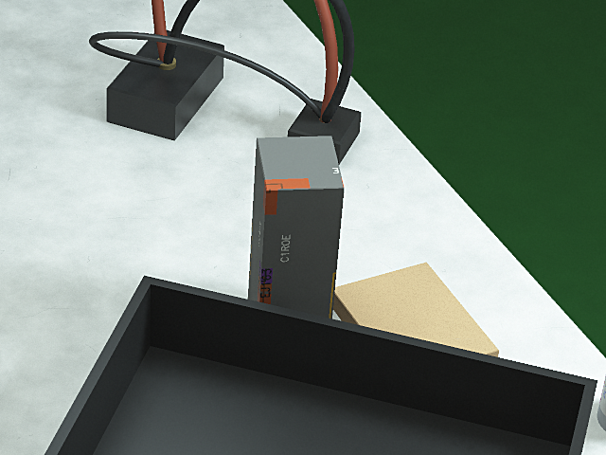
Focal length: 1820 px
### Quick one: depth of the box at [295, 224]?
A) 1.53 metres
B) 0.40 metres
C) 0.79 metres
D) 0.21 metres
A

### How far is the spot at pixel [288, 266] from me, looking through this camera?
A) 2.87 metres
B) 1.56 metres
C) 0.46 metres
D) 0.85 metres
B

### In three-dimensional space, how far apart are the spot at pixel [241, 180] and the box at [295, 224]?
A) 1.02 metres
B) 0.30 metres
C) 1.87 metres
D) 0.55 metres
B

